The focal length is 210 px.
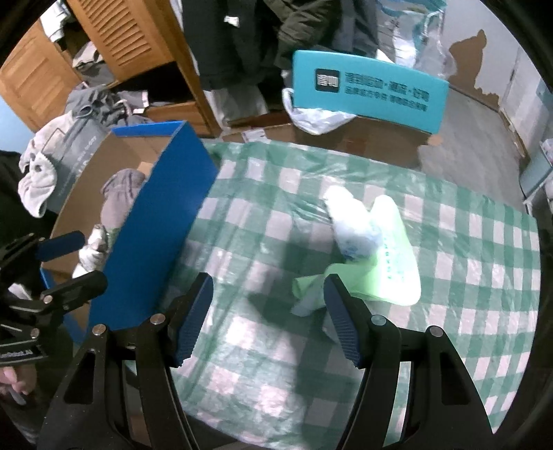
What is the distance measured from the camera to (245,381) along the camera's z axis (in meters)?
0.198

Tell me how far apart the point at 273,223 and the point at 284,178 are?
66 mm

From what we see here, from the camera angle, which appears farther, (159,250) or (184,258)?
(184,258)

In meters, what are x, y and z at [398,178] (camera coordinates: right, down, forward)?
(0.181, -0.063, 0.250)

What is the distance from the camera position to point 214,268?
252mm

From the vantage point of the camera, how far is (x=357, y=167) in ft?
0.882

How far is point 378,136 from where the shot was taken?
1.440 feet

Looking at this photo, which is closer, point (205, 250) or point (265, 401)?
point (265, 401)

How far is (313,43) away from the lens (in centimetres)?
31.7

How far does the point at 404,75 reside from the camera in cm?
28.3

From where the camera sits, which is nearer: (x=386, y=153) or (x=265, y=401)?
(x=265, y=401)

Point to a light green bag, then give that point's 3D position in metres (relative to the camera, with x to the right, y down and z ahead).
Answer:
(391, 256), at (0.154, 0.041, 0.233)

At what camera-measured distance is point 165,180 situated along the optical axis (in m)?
0.227

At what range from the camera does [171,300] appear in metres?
0.253

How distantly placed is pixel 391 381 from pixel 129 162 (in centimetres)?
49.6

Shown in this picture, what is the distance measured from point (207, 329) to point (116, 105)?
106.0 centimetres

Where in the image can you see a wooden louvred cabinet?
(131, 38)

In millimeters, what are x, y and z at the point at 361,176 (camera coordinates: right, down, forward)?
(127, -64, 267)

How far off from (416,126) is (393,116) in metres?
0.063
